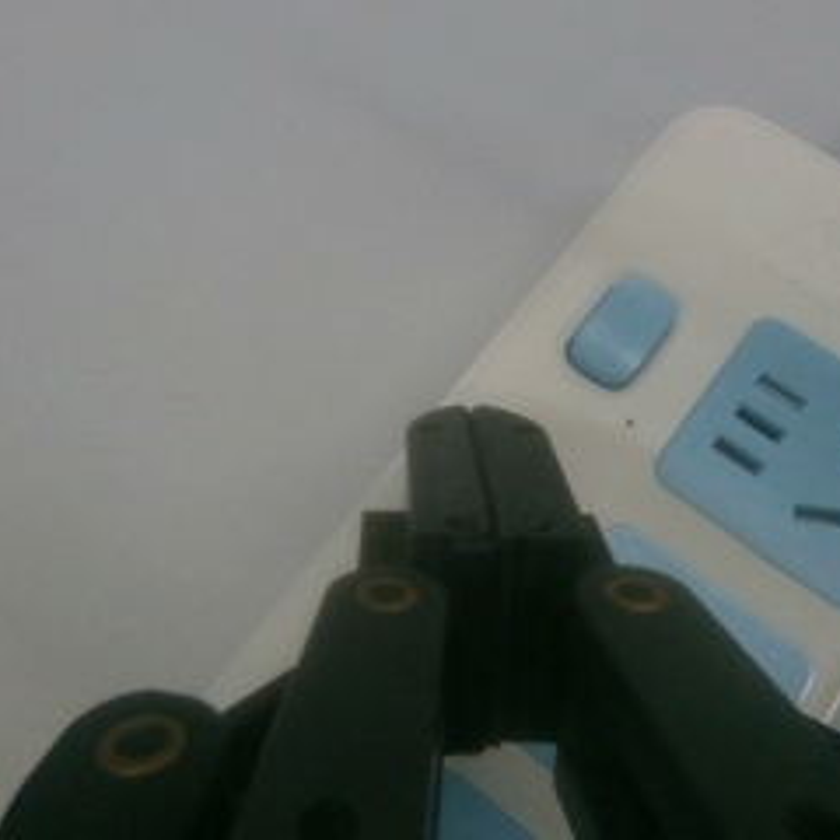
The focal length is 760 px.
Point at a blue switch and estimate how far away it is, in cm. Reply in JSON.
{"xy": [621, 334], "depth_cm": 12.0}
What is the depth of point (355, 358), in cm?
15.4
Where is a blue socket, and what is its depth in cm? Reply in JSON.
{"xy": [803, 460], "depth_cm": 11.4}
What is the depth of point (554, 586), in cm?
7.6
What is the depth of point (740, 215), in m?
0.128
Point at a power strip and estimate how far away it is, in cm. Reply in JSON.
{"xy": [820, 264], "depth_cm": 12.4}
